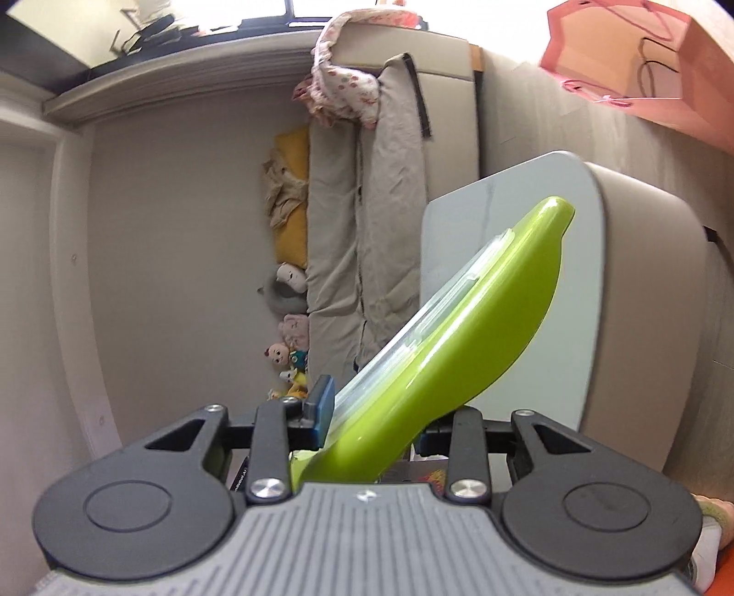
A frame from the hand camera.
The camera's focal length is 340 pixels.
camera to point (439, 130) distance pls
43 in.
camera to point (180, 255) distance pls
74 in.
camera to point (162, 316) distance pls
77 in.
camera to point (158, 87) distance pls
51 in.
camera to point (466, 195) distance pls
21 in.
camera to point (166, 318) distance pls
77 in.
